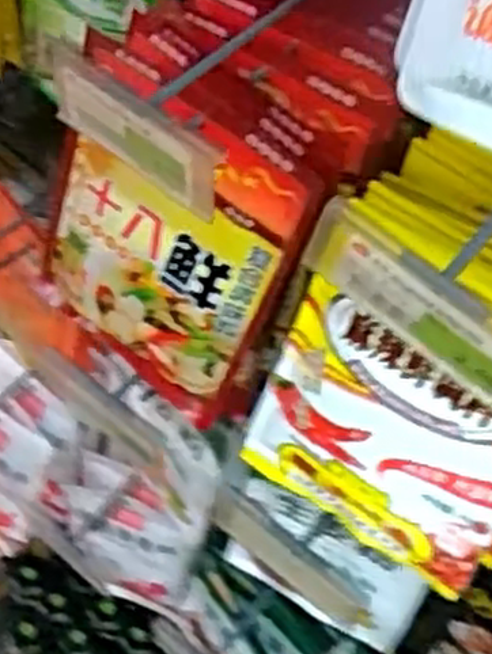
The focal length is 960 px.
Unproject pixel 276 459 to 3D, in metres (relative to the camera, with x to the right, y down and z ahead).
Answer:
(0.015, 0.067, 0.521)

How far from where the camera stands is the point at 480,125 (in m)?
0.362

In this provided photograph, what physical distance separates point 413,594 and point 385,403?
11.02 inches

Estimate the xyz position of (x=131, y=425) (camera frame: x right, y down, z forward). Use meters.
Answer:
(-0.073, 0.060, 0.617)

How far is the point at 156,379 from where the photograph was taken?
60.5 centimetres

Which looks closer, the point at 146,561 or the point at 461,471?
the point at 461,471

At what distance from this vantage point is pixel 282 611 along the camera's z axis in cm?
89.4

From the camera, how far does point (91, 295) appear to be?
23.06 inches

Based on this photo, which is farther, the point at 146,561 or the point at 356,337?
the point at 146,561

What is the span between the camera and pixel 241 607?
2.912 ft

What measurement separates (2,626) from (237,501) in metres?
0.613

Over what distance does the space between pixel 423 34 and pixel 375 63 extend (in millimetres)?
158

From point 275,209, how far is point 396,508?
0.506 ft

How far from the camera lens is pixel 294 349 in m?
0.485

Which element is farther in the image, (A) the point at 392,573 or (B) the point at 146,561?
(B) the point at 146,561

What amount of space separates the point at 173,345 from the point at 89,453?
1.326ft

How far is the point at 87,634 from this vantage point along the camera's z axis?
3.561 ft

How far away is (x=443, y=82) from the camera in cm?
36.1

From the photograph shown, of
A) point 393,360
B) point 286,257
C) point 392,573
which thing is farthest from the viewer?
point 392,573

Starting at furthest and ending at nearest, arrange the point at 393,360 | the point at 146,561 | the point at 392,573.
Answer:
the point at 146,561 > the point at 392,573 > the point at 393,360

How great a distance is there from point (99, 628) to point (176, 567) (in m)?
0.200

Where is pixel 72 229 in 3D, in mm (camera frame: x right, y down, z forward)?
(-105, -59, 574)

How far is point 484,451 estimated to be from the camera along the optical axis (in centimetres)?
45.2
